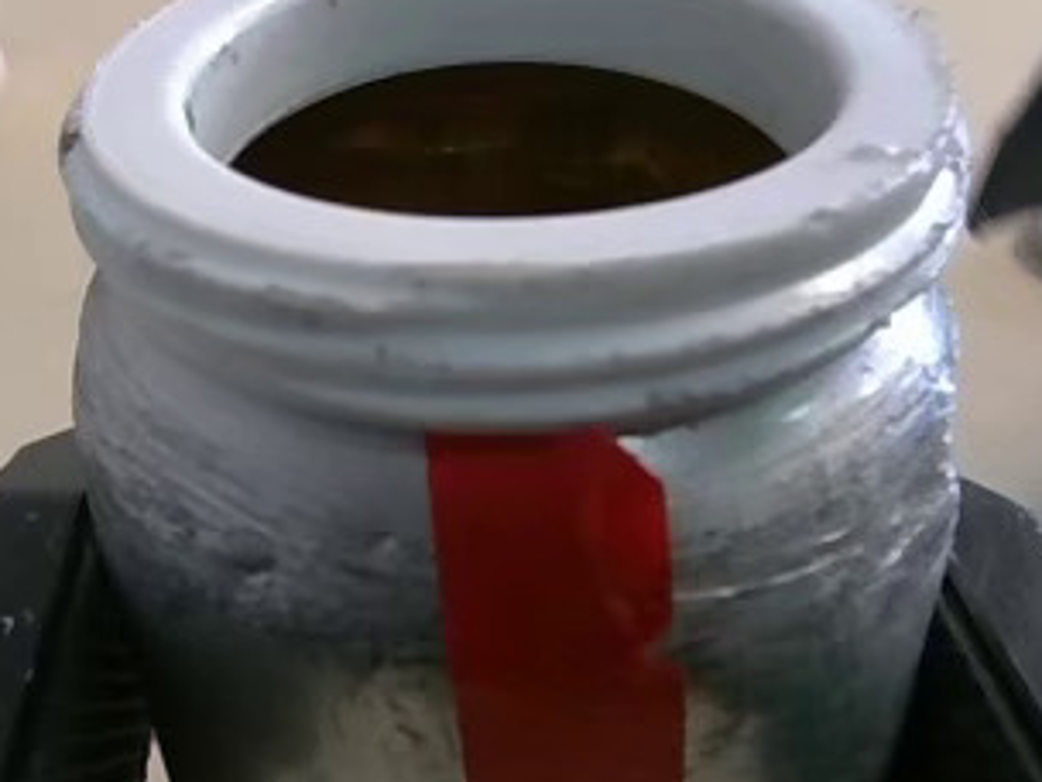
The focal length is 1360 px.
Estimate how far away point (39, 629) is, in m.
0.067
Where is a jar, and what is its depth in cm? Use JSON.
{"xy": [526, 529], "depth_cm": 5.6}
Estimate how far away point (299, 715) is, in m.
0.064
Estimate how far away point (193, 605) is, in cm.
6.5
